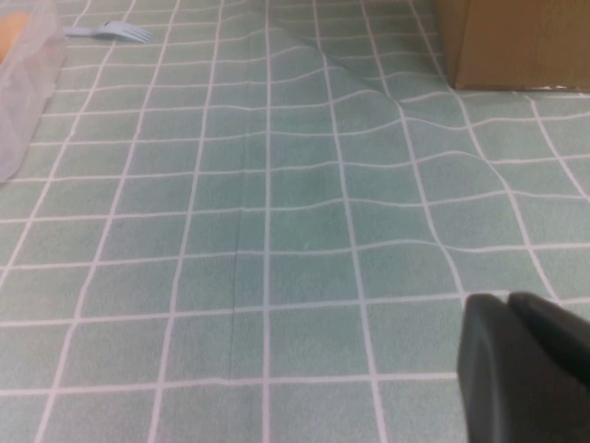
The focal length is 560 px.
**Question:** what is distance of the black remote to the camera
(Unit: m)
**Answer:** I can't tell, because I don't see any black remote.

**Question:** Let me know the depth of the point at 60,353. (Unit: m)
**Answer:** Approx. 0.268 m

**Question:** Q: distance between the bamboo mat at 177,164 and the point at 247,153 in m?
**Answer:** No bamboo mat in view, so I can't say.

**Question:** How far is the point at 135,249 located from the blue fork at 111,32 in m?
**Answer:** Approx. 0.303 m

